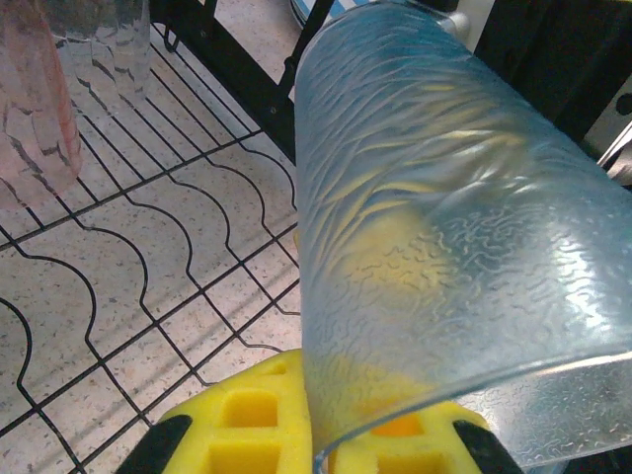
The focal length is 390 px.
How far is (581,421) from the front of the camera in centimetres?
10.9

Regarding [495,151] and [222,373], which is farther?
[222,373]

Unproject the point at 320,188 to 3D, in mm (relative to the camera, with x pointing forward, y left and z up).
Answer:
(88, -1, 11)

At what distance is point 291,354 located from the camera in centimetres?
8.6

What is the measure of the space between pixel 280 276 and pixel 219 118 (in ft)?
0.546

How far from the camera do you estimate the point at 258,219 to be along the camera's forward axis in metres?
0.331

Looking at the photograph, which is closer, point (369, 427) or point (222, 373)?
point (369, 427)

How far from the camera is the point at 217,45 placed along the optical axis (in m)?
0.336

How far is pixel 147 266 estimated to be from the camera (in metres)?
0.275

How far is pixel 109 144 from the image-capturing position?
306 millimetres

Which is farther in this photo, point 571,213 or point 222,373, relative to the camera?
point 222,373

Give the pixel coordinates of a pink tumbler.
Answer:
(35, 110)

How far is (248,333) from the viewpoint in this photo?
28.2cm

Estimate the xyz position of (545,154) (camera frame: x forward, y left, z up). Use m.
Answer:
(0.071, -0.043, 0.015)

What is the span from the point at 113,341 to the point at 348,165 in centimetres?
22.6

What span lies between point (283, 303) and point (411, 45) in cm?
23.0

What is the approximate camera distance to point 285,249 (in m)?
0.327

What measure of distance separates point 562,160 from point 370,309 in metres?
0.045
